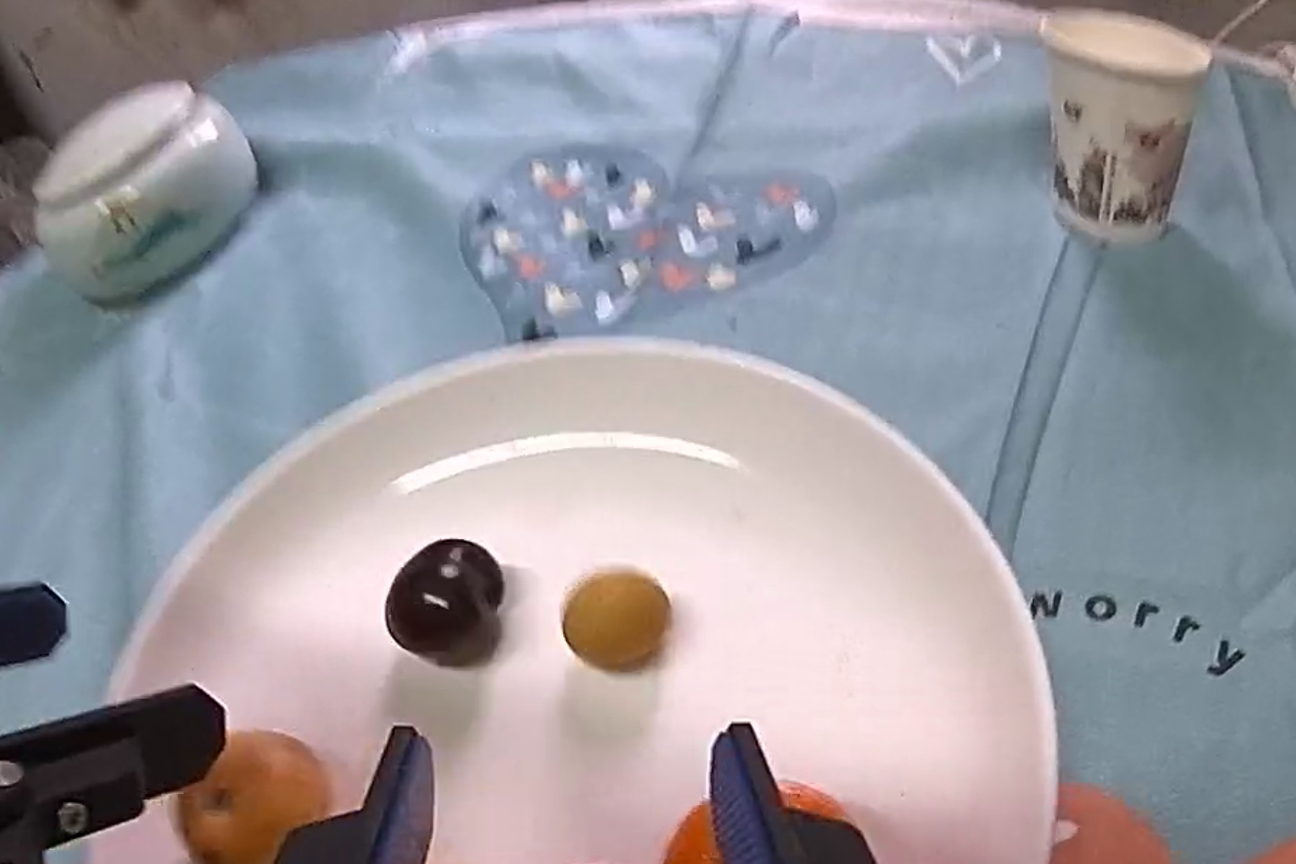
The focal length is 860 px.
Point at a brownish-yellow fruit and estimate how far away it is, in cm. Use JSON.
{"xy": [250, 803], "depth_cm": 19.8}
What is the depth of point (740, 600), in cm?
23.6
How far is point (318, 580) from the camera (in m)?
0.269
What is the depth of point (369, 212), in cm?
41.0
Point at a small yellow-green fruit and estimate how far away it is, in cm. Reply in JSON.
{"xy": [617, 616], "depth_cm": 22.0}
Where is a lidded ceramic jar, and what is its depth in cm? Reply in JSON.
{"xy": [146, 199], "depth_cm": 38.6}
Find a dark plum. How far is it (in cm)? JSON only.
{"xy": [446, 601], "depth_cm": 22.8}
